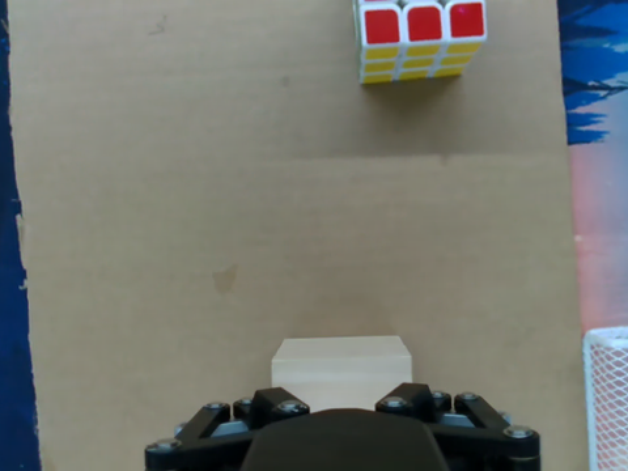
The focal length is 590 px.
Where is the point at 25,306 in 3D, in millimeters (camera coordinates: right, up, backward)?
(-153, -38, -325)

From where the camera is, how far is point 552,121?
12.31 inches

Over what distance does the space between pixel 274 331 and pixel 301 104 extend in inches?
4.81

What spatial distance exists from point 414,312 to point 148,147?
166 mm

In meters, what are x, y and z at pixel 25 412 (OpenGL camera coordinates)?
(-0.154, -0.095, -0.324)

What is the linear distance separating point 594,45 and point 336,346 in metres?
0.214

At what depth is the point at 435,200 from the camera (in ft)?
1.028

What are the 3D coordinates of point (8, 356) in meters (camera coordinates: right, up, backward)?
(-0.163, -0.065, -0.325)

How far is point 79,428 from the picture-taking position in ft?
1.049

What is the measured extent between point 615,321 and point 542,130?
0.365ft

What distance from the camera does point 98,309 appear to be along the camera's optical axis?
32.0 centimetres

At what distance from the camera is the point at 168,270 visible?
31.9cm

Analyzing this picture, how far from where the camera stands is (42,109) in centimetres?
32.4

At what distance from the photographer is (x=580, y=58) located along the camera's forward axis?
316 mm

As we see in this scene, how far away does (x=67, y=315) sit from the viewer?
1.054ft

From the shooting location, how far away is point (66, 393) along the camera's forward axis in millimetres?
321

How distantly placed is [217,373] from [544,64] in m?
0.240

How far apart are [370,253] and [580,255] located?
0.374ft
